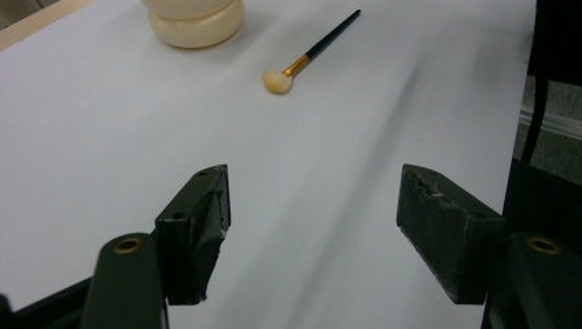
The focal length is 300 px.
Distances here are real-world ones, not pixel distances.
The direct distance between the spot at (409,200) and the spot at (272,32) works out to 29.8 cm.
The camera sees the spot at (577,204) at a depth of 26.1 cm.
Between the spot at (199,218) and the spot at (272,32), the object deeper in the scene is the spot at (272,32).
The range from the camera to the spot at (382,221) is 19.9 cm.
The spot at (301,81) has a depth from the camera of 28.5 cm.
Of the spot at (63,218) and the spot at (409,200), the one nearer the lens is the spot at (409,200).
